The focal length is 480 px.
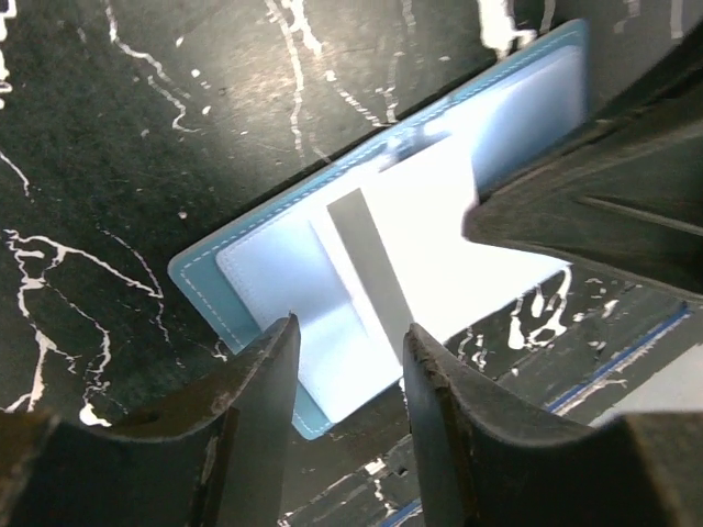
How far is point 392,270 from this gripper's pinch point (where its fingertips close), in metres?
0.030

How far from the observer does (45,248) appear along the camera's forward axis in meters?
0.120

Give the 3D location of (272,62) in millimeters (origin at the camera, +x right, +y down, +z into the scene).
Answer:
(-20, -52, 124)

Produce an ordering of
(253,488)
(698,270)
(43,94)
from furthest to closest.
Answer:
(698,270)
(43,94)
(253,488)

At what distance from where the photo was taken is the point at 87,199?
0.389 ft

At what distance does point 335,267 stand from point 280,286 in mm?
19

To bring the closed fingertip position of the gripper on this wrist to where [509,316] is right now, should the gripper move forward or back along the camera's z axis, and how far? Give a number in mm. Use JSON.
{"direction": "forward", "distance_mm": 82}

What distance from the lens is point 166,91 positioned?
0.115 meters

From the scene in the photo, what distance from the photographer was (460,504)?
0.207ft

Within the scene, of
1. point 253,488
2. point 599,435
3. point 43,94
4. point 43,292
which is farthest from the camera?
point 43,292

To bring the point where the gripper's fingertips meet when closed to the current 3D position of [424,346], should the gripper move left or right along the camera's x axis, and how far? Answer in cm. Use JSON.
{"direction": "right", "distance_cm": 1.9}

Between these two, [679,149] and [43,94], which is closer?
[43,94]

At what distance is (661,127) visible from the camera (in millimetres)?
125

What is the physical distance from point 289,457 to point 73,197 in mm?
140

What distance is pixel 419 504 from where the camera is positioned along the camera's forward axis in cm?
28.5

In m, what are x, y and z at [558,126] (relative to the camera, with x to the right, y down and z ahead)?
(0.077, -0.051, 0.176)

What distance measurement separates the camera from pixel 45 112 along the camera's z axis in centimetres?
10.6

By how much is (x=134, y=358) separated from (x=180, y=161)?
0.210 feet

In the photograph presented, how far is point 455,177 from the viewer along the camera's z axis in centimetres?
15.9

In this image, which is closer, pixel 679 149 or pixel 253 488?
pixel 253 488

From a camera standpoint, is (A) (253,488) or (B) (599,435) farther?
(A) (253,488)

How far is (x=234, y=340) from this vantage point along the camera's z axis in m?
0.158

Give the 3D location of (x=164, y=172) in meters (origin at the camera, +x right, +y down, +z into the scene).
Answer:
(-0.049, -0.024, 0.124)

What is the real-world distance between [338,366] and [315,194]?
0.233 ft

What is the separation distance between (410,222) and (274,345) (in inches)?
2.72

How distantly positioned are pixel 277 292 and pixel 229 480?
0.091 metres

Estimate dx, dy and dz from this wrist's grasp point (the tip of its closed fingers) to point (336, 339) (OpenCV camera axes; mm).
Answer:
(-4, 9, 26)
